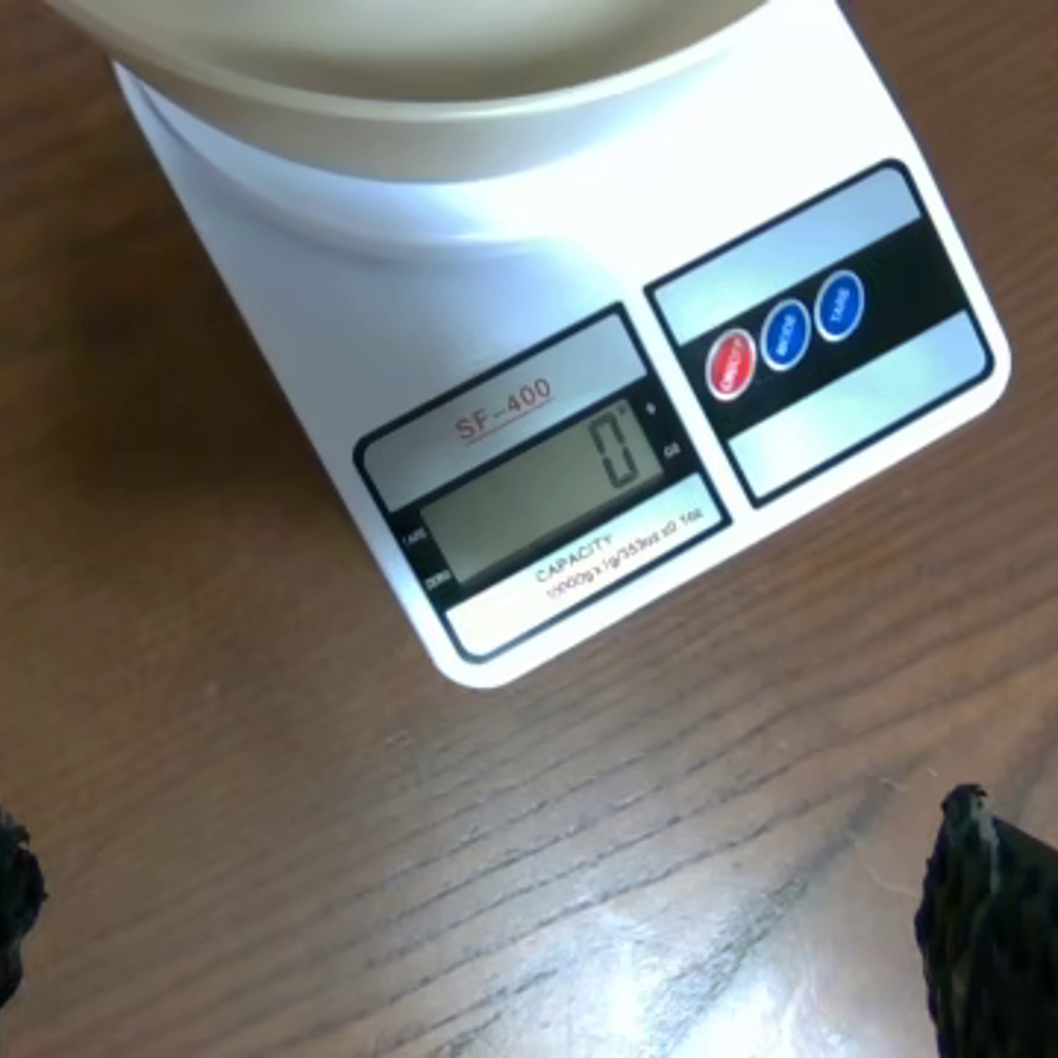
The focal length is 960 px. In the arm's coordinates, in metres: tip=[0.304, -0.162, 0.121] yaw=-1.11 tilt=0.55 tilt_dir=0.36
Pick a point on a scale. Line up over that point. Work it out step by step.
Scale: pixel (612, 348)
Spot straight below the gripper: (447, 727)
Gap right in the image: about 0.035 m
Gap up in the image: about 0.086 m
Image right, in the arm's axes = (cos(yaw), sin(yaw)) = (cos(-1.11), sin(-1.11)) = (0.445, -0.896)
Image up, in the arm's axes = (-sin(yaw), cos(yaw)) = (0.896, 0.445)
Move = gap right * image right + gap up * image up = 0.035 * (0.445, -0.896) + 0.086 * (0.896, 0.445) = (0.093, 0.007) m
Target = tip + move = (0.304, -0.162) + (0.093, 0.007) = (0.397, -0.155) m
Distance to move = sqrt(0.093^2 + 0.007^2) = 0.093 m
Lined up to begin with (within 0.02 m)? 0.093 >= 0.02, so no
